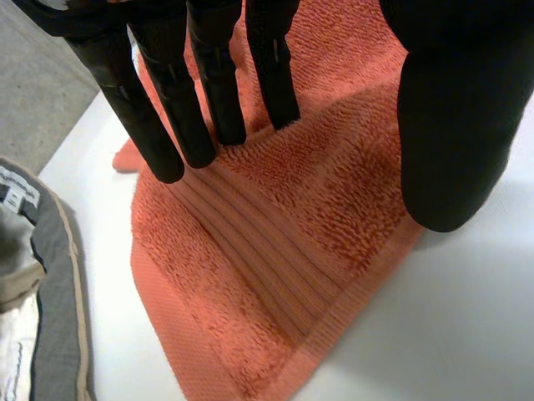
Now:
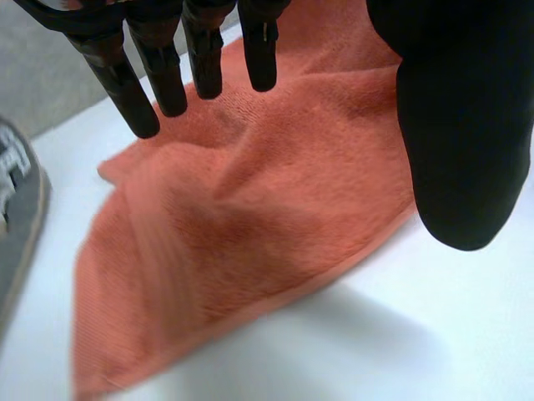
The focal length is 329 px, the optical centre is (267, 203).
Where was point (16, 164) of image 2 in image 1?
[24, 200]
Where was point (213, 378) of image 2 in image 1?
[430, 333]
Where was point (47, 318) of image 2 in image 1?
[137, 346]
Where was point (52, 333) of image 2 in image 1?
[151, 362]
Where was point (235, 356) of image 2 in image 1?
[445, 287]
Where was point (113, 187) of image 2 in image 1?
[136, 175]
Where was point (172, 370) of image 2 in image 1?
[354, 346]
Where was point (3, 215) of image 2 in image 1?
[34, 257]
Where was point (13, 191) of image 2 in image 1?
[33, 228]
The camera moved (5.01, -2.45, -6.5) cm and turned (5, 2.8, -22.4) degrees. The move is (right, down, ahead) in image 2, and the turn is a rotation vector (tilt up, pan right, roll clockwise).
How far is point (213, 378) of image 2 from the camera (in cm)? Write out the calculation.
In image 1: (430, 333)
Lens distortion: small
With the camera's turn undone = (430, 333) rotated by (-5, -2.8, 22.4) degrees = (349, 416)
Disparity in x = 349 - 213 = 136 px
Pixels from centre = 349 - 267 = 82 px
Depth = (focal length * move right - pixels from centre * move ahead) / disparity = (329 * 5.01 - 82 * (-6.5)) / 136 = (1648.29 - (-533)) / 136 = 2181.29 / 136 = 16.0 cm
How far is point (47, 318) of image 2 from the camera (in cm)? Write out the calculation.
In image 1: (137, 346)
Lens distortion: small
With the camera's turn undone = (137, 346) rotated by (-5, -2.8, 22.4) degrees = (60, 316)
Disparity in x = 60 - 47 = 13 px
Pixels from centre = 60 - 267 = -207 px
Depth = (focal length * move right - pixels from centre * move ahead) / disparity = (329 * 5.01 - (-207) * (-6.5)) / 13 = (1648.29 - 1345.5) / 13 = 302.79 / 13 = 23.3 cm
